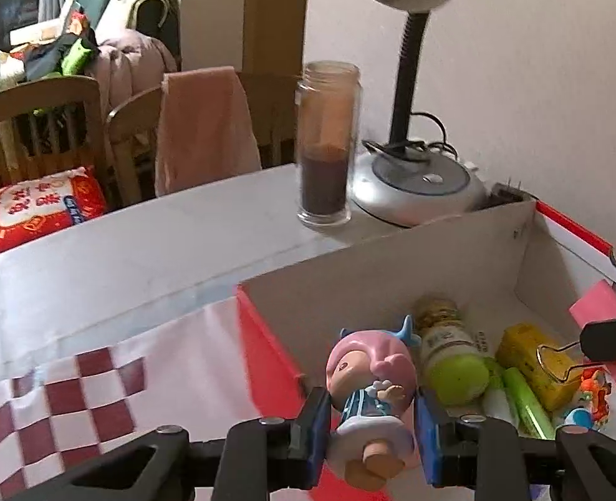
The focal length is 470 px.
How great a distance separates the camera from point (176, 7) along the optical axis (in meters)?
1.721

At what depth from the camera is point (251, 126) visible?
96.3 cm

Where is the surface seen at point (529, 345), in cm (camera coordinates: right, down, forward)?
(17.0, 7.3, 32.8)

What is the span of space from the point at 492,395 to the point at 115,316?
328 mm

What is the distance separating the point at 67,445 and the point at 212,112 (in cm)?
73.7

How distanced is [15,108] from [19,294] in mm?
824

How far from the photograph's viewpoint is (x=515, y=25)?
593 mm

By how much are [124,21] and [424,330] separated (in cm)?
187.4

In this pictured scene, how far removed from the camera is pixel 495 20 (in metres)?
0.619

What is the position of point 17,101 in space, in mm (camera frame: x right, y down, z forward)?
(-743, -382, 975)

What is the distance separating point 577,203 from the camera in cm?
60.1

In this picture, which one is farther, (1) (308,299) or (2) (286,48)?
(2) (286,48)

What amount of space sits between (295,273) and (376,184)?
0.927 feet

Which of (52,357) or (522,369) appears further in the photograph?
(52,357)

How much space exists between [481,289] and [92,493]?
38.5cm

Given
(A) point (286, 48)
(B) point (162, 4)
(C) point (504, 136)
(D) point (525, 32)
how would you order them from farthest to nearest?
(A) point (286, 48) → (B) point (162, 4) → (C) point (504, 136) → (D) point (525, 32)

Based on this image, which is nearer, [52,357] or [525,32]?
[52,357]

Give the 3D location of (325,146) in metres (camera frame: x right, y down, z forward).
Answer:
(0.016, -0.105, 0.467)

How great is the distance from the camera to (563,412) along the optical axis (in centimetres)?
29.7

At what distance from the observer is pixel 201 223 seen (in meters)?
0.524

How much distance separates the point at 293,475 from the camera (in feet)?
0.314

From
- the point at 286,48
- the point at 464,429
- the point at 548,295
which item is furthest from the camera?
the point at 286,48

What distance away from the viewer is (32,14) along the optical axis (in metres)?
3.348
